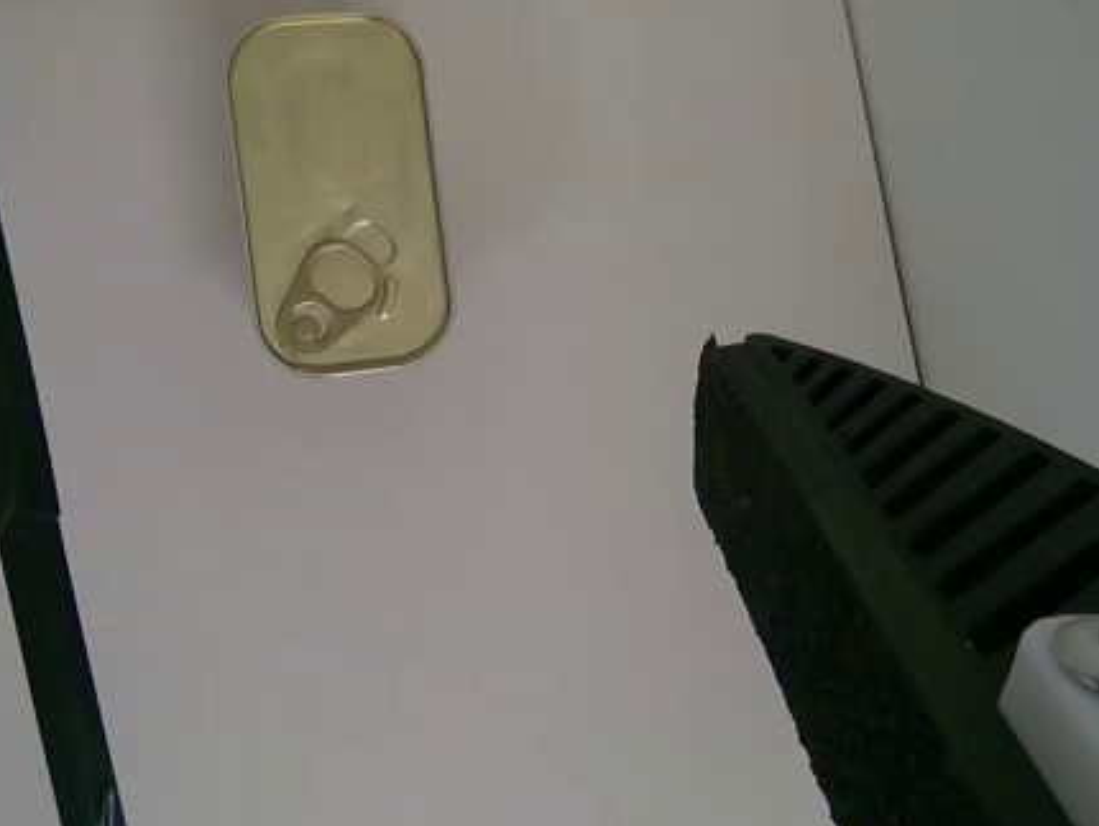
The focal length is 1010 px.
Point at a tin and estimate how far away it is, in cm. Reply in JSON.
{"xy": [336, 167], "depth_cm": 27.9}
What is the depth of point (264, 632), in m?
0.32
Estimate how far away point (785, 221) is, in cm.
35.7
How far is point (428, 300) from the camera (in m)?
0.28
